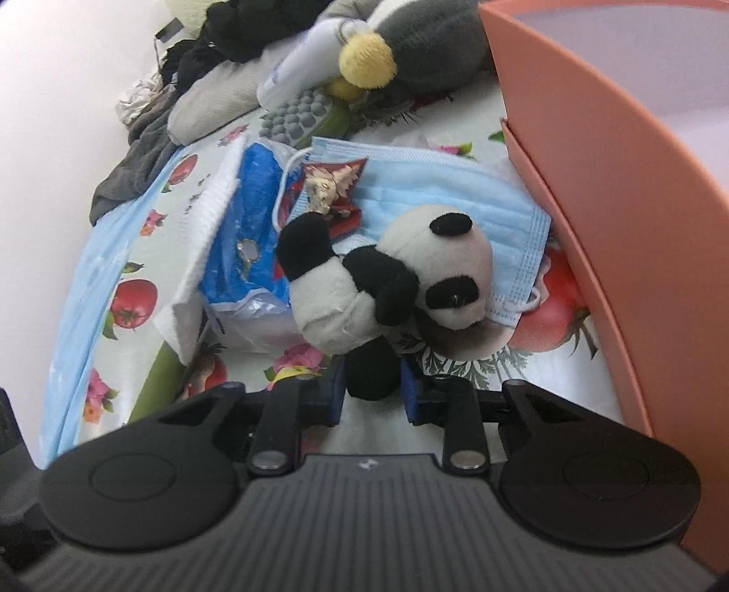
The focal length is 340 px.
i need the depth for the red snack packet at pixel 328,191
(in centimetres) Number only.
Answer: 21.1
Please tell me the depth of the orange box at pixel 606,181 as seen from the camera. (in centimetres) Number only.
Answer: 9.5
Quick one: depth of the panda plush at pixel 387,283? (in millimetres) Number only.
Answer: 147
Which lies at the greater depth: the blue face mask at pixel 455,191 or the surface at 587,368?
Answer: blue face mask at pixel 455,191
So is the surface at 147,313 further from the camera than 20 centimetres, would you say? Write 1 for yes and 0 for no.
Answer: 1
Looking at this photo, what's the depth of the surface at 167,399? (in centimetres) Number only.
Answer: 23.6
